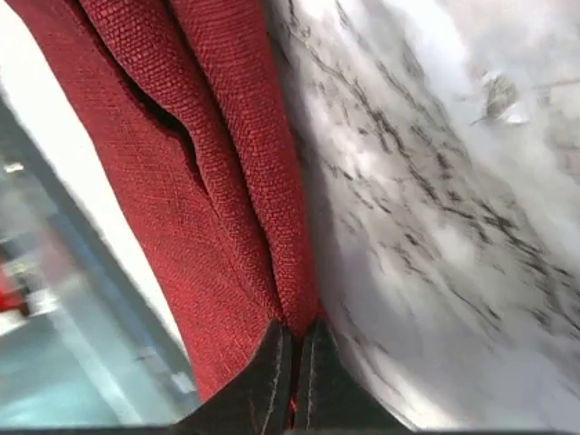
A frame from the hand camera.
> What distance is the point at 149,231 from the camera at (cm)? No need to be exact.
17 centimeters
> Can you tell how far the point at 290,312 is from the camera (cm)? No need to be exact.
13 centimeters
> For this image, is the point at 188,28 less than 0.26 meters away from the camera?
yes
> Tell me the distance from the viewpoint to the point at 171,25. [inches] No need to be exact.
4 inches
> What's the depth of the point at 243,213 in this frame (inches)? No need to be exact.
5 inches
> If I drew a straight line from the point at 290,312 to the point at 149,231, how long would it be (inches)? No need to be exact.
2 inches
